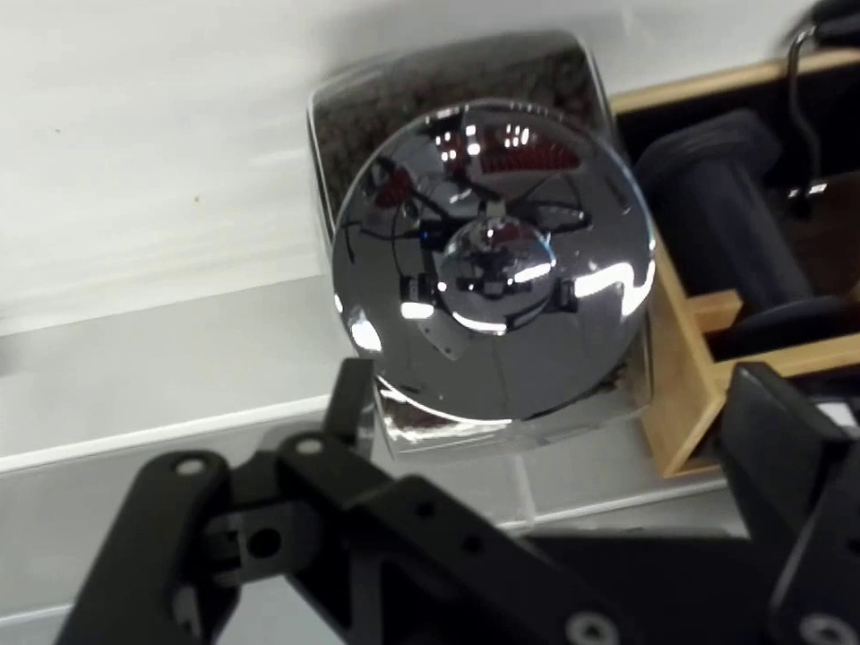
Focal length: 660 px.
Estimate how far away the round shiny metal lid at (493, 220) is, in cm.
25.8
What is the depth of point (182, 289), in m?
0.489
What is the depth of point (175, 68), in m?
0.338
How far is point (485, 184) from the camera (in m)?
0.259
